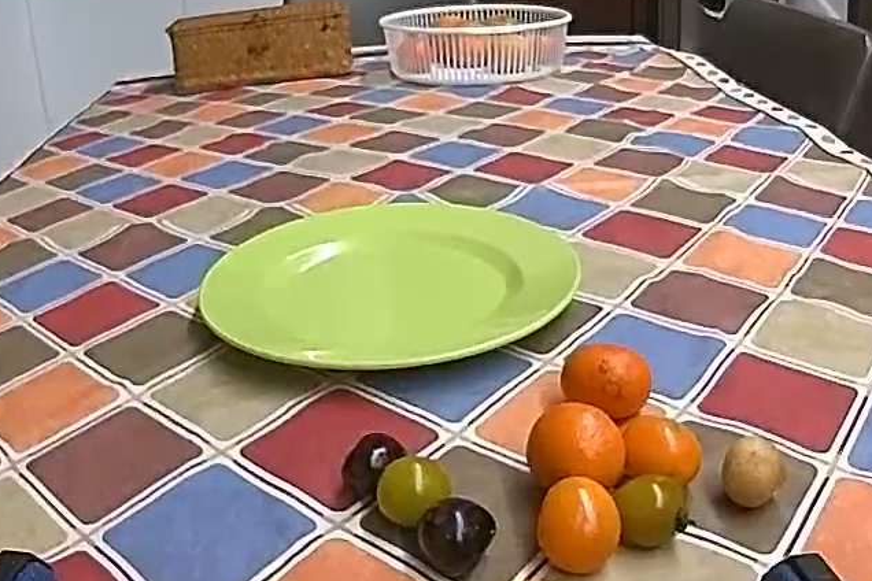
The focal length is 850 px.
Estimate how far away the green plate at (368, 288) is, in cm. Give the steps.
Real size ≈ 21.8 cm
Opposite edges: (200, 295), (579, 276)
Size in pixels = sqrt((579 - 200)^2 + (295 - 276)^2) = 379 px
Distance from the camera = focal length * real size / size in pixels = 850 * 21.8 / 379 = 48.9 cm
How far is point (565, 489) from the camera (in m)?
0.29
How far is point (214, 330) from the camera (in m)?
0.44
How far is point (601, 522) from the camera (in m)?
0.29
